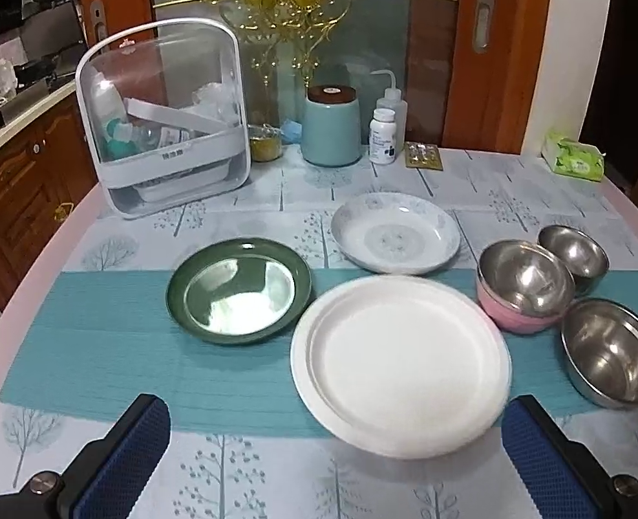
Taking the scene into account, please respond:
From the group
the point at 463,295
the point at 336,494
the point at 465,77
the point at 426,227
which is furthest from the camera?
the point at 465,77

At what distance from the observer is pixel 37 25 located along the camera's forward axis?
152.8 cm

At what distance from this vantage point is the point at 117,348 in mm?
412

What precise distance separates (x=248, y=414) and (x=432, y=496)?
18.6cm

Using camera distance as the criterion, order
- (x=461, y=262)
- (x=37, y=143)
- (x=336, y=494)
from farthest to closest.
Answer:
(x=37, y=143) > (x=461, y=262) > (x=336, y=494)

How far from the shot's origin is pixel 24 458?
0.962 feet

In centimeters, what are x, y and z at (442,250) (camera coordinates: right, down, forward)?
(16.8, -1.4, 52.5)

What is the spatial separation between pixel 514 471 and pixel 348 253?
32.0cm

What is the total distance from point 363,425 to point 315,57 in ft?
2.21

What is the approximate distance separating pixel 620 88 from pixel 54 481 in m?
3.44

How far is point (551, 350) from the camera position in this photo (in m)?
0.40

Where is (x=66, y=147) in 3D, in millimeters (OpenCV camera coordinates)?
(-1160, -532, 1522)

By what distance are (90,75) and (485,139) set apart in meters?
0.78

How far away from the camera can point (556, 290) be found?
40.2cm

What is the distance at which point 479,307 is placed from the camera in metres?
0.43

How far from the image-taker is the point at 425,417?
1.132 ft

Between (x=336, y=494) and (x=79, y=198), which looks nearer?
(x=336, y=494)

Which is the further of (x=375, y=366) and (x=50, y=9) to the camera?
(x=50, y=9)

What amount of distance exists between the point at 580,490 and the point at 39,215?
1.79m

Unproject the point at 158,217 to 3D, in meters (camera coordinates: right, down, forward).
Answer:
(-0.261, -0.070, 0.608)

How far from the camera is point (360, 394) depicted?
0.37 m

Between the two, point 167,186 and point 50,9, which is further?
point 50,9

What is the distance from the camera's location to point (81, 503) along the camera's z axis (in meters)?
0.06
